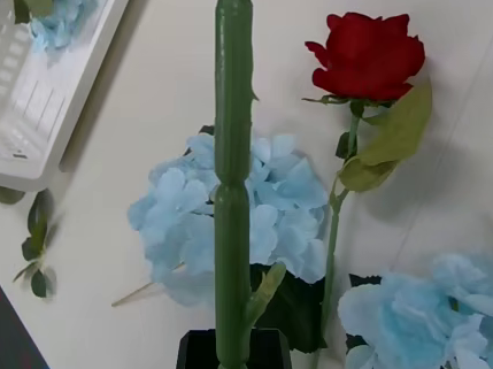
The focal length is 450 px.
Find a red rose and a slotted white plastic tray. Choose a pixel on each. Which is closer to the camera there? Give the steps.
Red rose: at (360, 56), depth: about 31.8 cm
Slotted white plastic tray: at (12, 113), depth: about 77.4 cm
Depths: 31.8 < 77.4
Closer to the camera: red rose
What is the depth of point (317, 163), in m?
0.392
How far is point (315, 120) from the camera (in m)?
0.405
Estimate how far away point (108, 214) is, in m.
0.557
